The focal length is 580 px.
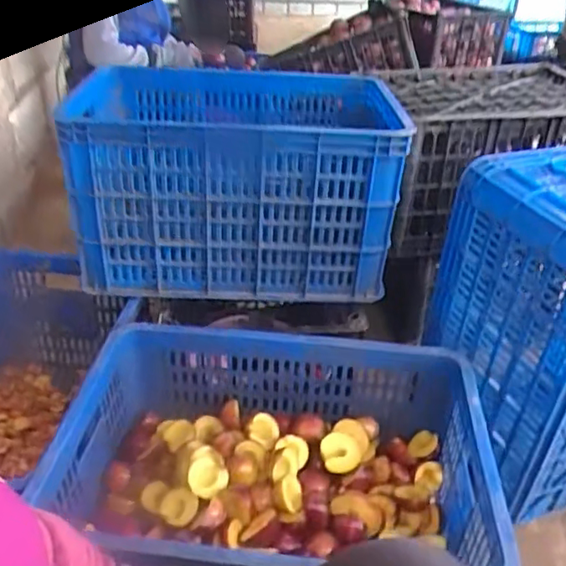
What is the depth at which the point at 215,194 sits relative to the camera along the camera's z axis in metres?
0.855

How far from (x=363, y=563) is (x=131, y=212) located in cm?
60.2

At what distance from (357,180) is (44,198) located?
3.877 ft

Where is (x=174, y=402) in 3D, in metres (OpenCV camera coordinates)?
(-0.181, 0.199, 0.970)

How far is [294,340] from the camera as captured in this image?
0.892 m

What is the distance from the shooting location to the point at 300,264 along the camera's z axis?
0.946 m

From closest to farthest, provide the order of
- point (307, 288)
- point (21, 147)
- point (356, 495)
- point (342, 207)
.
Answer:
point (356, 495), point (342, 207), point (307, 288), point (21, 147)

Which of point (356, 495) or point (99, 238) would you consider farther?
point (99, 238)

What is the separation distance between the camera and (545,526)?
3.492 ft

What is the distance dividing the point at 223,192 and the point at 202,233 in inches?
3.14

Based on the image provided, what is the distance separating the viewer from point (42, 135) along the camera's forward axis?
5.372 feet

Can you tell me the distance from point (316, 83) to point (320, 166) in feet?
0.942

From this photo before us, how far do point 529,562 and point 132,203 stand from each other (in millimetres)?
897

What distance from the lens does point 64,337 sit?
46.20 inches

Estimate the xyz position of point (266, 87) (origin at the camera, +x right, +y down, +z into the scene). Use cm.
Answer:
(-2.8, -33.1, 98.6)

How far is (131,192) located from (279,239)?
235 mm

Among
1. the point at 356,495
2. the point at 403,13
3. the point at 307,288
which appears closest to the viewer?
the point at 356,495

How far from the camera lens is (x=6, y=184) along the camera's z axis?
1.461 m

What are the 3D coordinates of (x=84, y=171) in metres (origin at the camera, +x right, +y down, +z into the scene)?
(-0.280, -0.158, 0.822)

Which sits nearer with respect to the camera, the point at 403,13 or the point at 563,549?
the point at 563,549

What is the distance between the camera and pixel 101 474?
848mm

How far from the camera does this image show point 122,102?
3.434 feet

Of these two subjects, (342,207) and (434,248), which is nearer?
(342,207)
